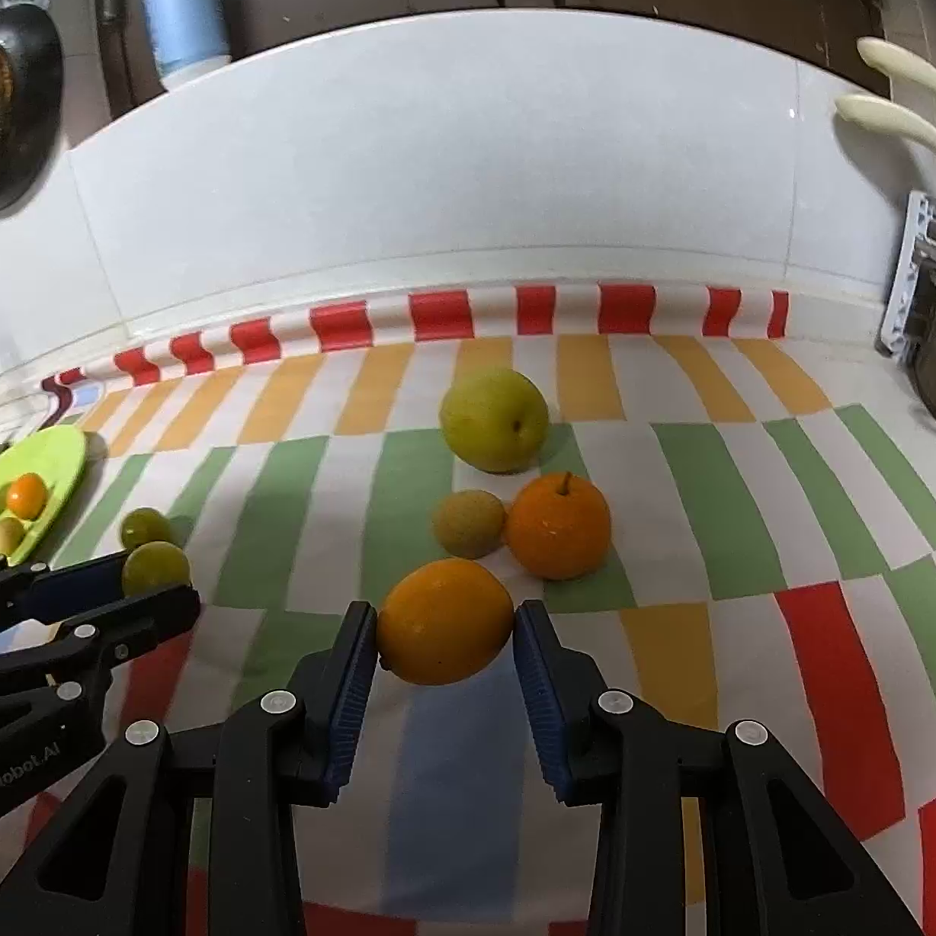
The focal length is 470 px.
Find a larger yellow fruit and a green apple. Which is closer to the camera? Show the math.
Larger yellow fruit: at (444, 621), depth: about 11.0 cm
Green apple: at (495, 415), depth: about 20.0 cm
Comparison: 11.0 < 20.0
Closer to the camera: larger yellow fruit
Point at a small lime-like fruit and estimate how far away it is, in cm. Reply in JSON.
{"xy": [156, 562], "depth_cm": 14.6}
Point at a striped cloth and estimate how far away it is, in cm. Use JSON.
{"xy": [787, 576], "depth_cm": 15.8}
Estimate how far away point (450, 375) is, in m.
0.30
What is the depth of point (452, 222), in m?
0.30
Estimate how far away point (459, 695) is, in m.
0.15
